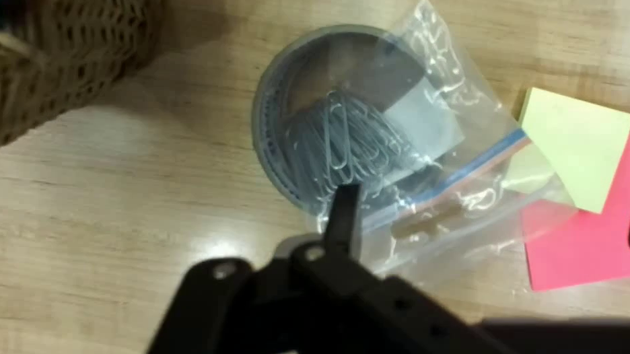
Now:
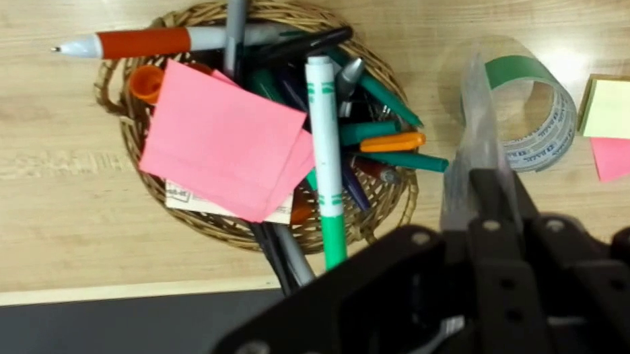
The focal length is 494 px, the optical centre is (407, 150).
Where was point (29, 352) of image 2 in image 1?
out of view
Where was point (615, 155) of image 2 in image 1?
[560, 241]
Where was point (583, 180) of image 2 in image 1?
[501, 281]
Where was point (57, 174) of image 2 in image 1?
out of view
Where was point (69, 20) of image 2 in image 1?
out of view
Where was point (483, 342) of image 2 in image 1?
on the gripper
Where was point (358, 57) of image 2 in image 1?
out of view
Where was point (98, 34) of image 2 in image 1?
out of view
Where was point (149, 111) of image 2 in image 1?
out of view
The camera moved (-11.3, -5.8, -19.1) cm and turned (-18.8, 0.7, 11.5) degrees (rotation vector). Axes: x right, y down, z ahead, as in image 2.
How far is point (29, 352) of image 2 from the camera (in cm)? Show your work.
Same point in image 1: out of view, so can't triangulate
Depth by eye: about 146.7 cm
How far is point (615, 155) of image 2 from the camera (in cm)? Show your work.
Same point in image 1: (560, 241)
Lens distortion: small
Without the rotation = (560, 241) rotated by (18.8, -0.7, -11.5) degrees = (553, 47)
Disparity in y = 47 - 155 = -108 px
Pixels from centre = 47 - 150 = -103 px
Depth = (focal length * move down - pixels from centre * move ahead) / disparity = (494 * (-5.8) - (-103) * (-19.1)) / (-108) = (-2865.2 - 1967.3) / (-108) = -4832.5 / (-108) = 44.7 cm
